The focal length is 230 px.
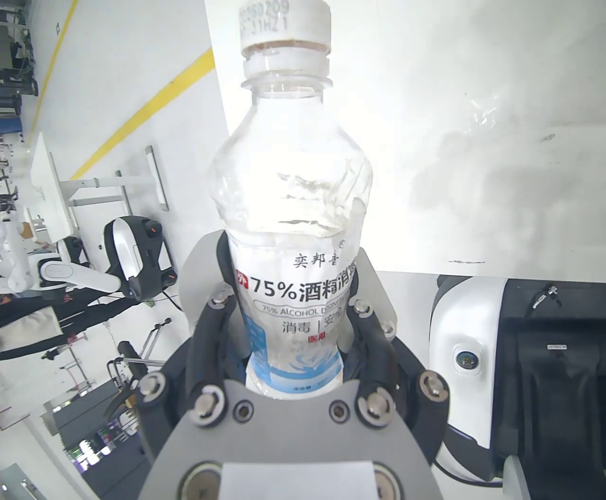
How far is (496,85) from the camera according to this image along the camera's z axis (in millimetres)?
207

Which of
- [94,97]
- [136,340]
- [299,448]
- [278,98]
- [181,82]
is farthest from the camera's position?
[136,340]

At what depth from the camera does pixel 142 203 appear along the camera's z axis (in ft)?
6.428

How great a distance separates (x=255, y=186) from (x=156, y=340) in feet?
10.030

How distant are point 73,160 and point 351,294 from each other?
156.22 inches

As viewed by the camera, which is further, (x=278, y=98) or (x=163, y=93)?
(x=163, y=93)

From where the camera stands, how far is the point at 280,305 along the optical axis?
91 mm

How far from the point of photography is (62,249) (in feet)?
9.532

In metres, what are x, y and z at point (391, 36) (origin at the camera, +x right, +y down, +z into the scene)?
(0.111, -0.248, 0.243)

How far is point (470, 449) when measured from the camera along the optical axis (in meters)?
0.586

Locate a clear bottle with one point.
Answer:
[292, 189]

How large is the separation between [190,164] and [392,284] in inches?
54.73

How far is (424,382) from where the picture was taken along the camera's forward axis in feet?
0.243

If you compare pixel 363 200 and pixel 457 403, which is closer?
pixel 363 200

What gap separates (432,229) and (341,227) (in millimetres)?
255

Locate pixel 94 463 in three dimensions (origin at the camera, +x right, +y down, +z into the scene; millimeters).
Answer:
(-3389, 3576, 3381)

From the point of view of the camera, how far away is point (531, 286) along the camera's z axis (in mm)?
488

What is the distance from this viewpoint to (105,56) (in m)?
1.675
